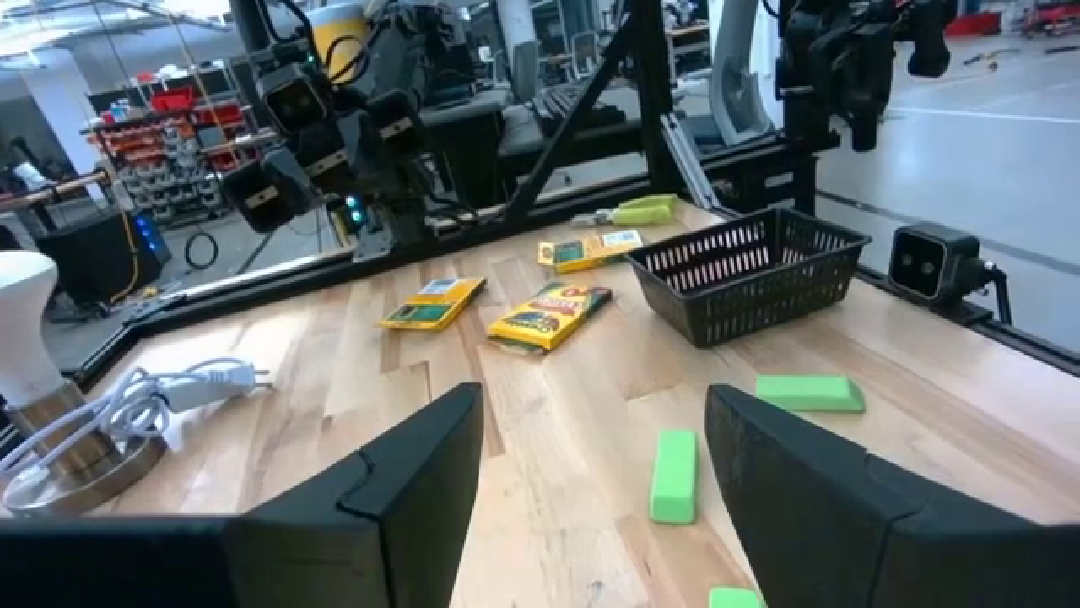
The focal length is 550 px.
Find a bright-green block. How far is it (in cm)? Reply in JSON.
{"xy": [677, 450], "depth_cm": 36.4}
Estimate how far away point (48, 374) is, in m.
0.45
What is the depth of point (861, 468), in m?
0.07
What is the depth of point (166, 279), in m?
3.37
